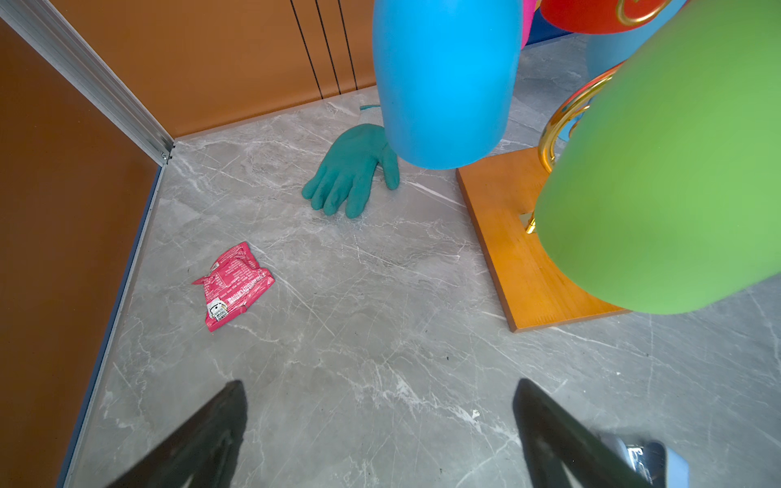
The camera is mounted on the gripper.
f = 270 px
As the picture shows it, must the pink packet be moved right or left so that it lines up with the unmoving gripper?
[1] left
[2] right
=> 2
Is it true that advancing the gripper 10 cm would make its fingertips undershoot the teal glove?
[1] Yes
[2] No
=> 1
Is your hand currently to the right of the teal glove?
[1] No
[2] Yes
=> 2
